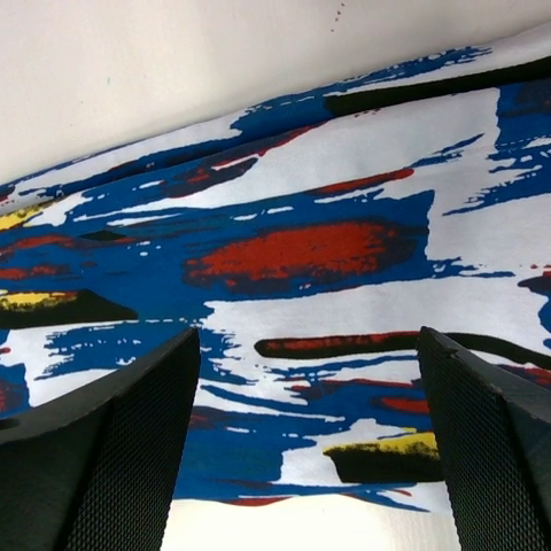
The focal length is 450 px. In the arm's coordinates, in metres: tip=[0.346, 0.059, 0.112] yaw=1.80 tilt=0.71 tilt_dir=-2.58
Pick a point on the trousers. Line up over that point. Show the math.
Trousers: pixel (326, 251)
Where the gripper would land: (352, 285)
Offset right in the picture: about -0.015 m
Offset up in the picture: about 0.016 m
Picture right, in the arm's axes = (cos(yaw), sin(yaw)) = (cos(1.80), sin(1.80)) = (-0.227, 0.974)
Picture up, in the arm's axes = (-sin(yaw), cos(yaw)) = (-0.974, -0.227)
Move = offset right * picture right + offset up * picture up = -0.015 * (-0.227, 0.974) + 0.016 * (-0.974, -0.227) = (-0.012, -0.018) m
New position = tip + move = (0.346, 0.059) + (-0.012, -0.018) = (0.334, 0.041) m
Length of the move = sqrt((-0.012)^2 + (-0.018)^2) = 0.022 m
Lined up before moving (within 0.02 m)? 0.022 >= 0.02, so no
